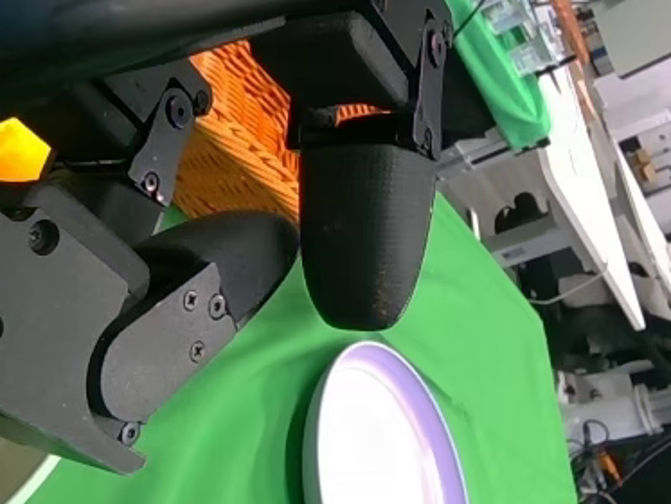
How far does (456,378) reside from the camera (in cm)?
68.8

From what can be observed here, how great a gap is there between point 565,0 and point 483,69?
27.9 centimetres

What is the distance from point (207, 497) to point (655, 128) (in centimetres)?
515.7

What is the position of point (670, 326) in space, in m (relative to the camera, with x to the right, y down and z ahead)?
(0.938, 0.208, 1.981)

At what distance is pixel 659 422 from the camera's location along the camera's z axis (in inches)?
115.66

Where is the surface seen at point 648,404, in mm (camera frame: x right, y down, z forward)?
(1305, 631, 2973)

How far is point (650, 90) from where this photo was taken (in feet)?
15.55

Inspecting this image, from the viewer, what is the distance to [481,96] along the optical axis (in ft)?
3.47

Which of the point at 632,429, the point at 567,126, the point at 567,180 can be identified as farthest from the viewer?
the point at 632,429

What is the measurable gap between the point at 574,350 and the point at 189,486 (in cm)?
202.8

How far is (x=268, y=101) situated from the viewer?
0.52m

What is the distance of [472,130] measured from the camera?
1107 mm

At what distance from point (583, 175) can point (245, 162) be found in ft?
4.54

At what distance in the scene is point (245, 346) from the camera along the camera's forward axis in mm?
432

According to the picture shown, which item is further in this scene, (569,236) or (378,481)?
(569,236)

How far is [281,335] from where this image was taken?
1.530ft

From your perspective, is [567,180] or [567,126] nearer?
[567,180]
